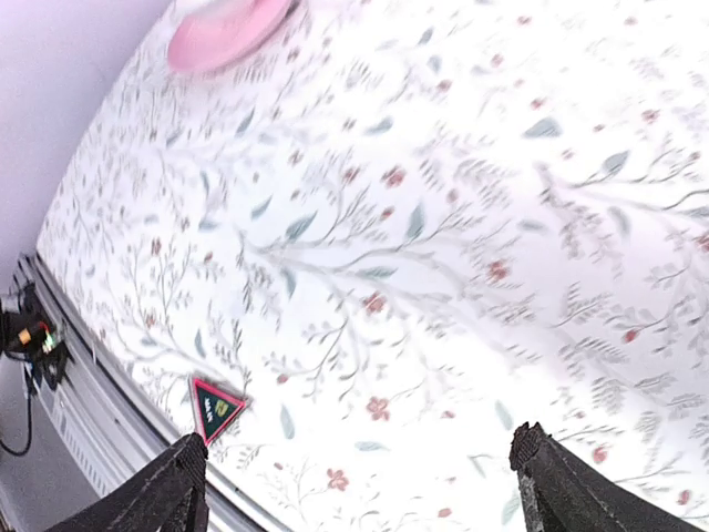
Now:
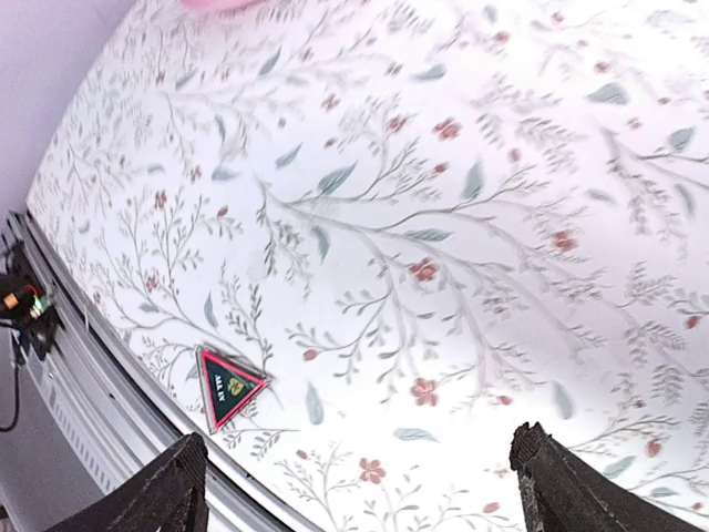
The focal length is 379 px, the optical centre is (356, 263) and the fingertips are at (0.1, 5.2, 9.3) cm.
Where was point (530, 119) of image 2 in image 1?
[467, 160]
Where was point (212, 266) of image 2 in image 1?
[200, 305]
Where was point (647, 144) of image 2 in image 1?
[580, 173]
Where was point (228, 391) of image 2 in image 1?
[215, 412]
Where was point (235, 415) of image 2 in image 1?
[222, 433]
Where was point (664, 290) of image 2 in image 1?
[599, 308]
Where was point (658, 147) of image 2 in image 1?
[592, 174]
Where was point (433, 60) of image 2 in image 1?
[383, 113]
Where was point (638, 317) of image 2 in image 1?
[573, 335]
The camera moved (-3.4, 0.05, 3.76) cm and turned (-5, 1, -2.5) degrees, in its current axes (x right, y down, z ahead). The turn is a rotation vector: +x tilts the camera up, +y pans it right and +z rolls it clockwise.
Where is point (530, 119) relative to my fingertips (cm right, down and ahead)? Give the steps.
Same point in image 1: (467, 160)
Lens distortion: too large to triangulate
Depth ≈ 22.0 cm
Right of the camera ≈ 11.5 cm
Down from the camera ≈ -9.6 cm
Offset = (right, down, depth) - fingertips = (11.5, -9.6, 22.0) - (0.1, 5.2, 9.3) = (11.4, -14.8, 12.7) cm
Between the fingers? no
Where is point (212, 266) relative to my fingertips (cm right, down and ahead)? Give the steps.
Same point in image 1: (200, 305)
Lens distortion: too large to triangulate
Depth ≈ 27.9 cm
Right of the camera ≈ -11.2 cm
Down from the camera ≈ 0.2 cm
Offset = (right, down, depth) - fingertips = (-11.2, 0.2, 27.9) - (0.1, 5.2, 9.3) = (-11.3, -5.0, 18.6) cm
Between the fingers? no
